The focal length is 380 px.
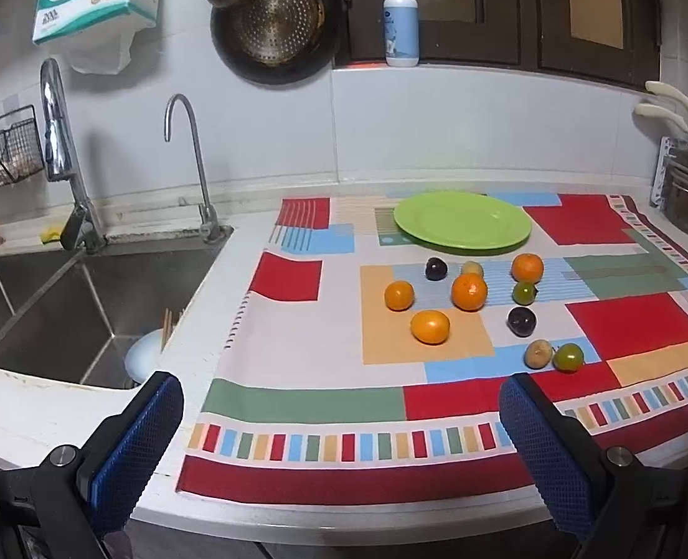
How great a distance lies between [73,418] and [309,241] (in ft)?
1.329

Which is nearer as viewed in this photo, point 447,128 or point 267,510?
point 267,510

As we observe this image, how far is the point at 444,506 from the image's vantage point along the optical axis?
21.9 centimetres

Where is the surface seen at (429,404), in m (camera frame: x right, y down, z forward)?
(0.071, 0.104, 0.300)

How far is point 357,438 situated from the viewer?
277 mm

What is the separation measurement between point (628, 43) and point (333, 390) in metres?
0.925

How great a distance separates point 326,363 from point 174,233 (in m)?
0.467

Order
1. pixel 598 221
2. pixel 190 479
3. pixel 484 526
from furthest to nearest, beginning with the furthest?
1. pixel 598 221
2. pixel 190 479
3. pixel 484 526

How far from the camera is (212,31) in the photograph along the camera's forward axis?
0.519m

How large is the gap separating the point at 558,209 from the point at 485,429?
1.706 feet

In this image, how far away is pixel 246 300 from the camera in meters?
0.418

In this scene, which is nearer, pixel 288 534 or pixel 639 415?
pixel 288 534

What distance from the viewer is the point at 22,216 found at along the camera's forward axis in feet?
2.367

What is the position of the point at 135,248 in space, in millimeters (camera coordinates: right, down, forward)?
(-390, -55, 638)

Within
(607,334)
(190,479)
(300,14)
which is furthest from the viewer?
(300,14)

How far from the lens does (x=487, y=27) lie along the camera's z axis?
0.575m

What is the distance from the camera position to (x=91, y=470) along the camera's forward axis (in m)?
0.062

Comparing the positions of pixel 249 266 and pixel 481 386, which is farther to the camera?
pixel 249 266

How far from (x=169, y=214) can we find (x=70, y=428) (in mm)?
514

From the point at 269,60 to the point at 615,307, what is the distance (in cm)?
61.2

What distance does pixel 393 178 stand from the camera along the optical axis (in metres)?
0.676

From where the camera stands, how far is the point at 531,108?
1.952ft

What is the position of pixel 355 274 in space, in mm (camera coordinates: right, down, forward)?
(15, -7, 485)
